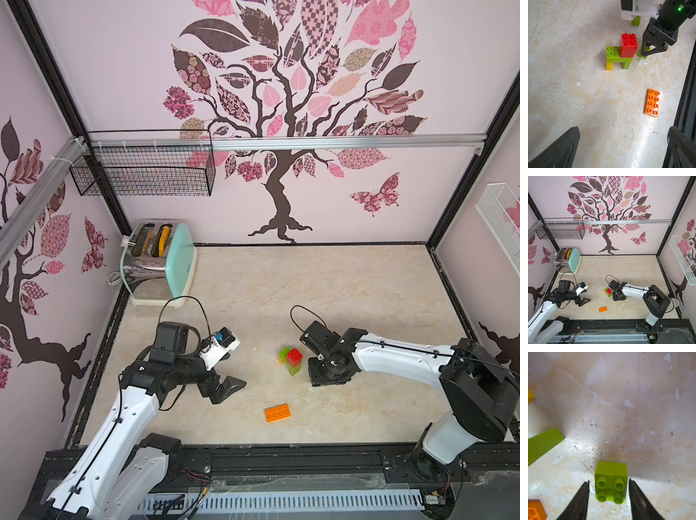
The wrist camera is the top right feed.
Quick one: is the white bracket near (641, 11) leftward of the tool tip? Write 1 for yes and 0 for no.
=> 0
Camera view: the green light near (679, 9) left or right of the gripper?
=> Right
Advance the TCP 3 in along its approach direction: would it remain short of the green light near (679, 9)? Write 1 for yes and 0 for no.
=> 1
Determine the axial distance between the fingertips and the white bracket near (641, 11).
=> Roughly 0.192 m
